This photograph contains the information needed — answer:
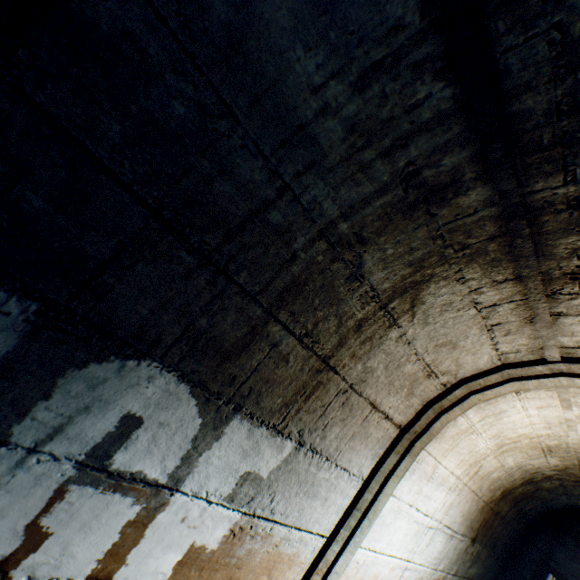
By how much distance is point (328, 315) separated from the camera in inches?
43.9

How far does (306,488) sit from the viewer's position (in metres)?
1.33

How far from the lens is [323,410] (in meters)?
1.27

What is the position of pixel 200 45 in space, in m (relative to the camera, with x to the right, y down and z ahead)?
(-0.20, -0.55, 0.65)

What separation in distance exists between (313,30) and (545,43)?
48 cm

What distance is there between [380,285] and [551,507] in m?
4.19

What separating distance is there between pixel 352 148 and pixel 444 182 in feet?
0.99

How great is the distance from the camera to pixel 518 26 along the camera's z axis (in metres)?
0.59

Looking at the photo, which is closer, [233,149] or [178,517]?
[233,149]

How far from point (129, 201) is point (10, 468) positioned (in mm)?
743

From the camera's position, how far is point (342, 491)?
1477 mm

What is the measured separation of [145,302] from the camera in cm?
81

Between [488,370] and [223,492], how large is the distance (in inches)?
54.9

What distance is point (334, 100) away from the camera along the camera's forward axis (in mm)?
741

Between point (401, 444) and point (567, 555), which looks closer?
point (401, 444)

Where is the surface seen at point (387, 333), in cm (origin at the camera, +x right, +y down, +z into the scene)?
(42, 19, 126)

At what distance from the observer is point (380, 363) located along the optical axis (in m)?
1.33

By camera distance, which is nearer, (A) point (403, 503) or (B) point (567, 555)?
(A) point (403, 503)

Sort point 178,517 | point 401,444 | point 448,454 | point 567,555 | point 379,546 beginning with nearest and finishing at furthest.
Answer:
point 178,517
point 401,444
point 379,546
point 448,454
point 567,555

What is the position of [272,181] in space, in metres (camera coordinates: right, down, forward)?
(-0.05, -0.31, 0.83)

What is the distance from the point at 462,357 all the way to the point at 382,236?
2.87 ft

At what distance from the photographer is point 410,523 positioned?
6.36 feet

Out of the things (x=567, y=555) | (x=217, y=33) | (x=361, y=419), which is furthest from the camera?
(x=567, y=555)
